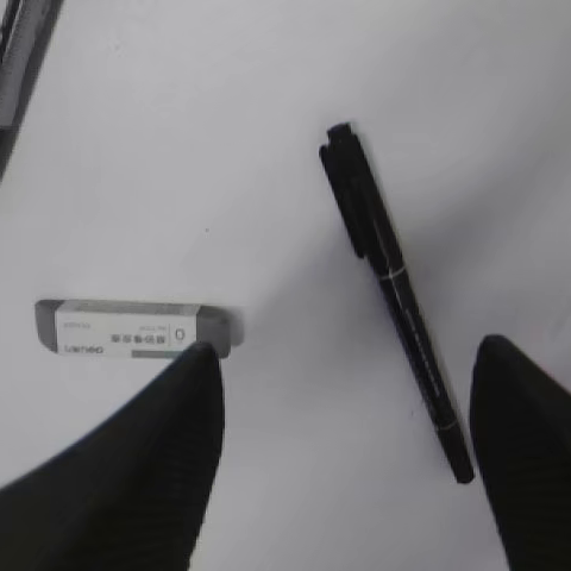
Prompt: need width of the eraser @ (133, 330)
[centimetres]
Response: It's about 2 centimetres across.

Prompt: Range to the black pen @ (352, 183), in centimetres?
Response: It's about 18 centimetres away.

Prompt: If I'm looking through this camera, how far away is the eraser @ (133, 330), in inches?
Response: The depth is 7 inches.

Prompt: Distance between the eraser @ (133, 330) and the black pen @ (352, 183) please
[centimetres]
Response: ~9 centimetres

